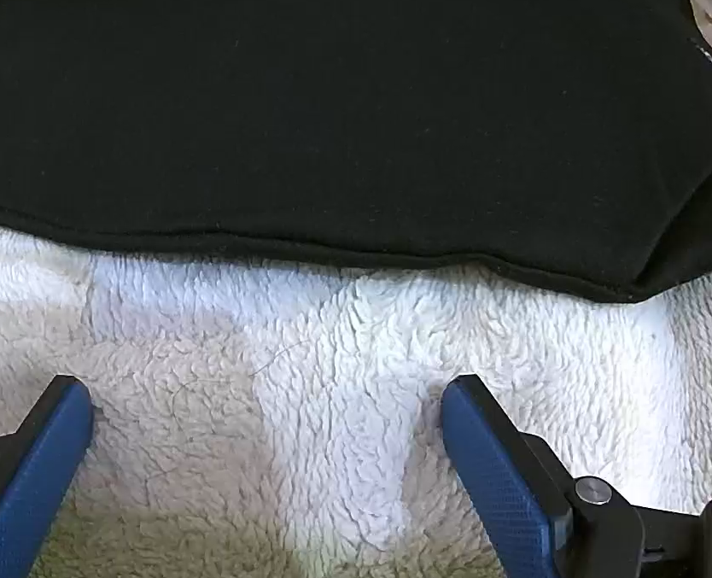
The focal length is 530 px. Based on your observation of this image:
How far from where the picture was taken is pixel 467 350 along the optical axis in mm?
125

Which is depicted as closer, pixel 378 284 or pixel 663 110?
pixel 378 284

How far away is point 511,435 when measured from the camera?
0.091m

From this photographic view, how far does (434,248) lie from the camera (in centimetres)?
12.4

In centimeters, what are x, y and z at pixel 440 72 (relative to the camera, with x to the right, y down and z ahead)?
(3.1, -7.3, 16.8)

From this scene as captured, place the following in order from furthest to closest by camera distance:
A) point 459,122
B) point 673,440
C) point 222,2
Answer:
point 222,2 > point 459,122 > point 673,440

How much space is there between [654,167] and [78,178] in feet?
0.573

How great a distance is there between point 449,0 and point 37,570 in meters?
0.242

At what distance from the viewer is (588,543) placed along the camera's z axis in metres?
0.065

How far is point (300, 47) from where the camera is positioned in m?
0.170

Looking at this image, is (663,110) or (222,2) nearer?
(663,110)

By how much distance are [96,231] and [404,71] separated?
0.112 metres

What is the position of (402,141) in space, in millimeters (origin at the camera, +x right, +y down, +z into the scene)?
(14, -42, 147)

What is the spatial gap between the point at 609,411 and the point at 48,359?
0.456ft

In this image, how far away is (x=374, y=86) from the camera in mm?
161

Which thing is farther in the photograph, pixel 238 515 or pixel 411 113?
pixel 411 113

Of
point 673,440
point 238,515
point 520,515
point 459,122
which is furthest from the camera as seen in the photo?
point 459,122

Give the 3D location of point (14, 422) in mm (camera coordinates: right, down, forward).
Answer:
(-77, 33, 99)

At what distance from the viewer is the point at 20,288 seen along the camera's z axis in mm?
116

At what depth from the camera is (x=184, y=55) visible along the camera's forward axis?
0.162 metres

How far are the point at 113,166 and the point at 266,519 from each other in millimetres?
103

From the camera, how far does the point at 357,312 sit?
0.128 m

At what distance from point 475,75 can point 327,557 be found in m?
0.153
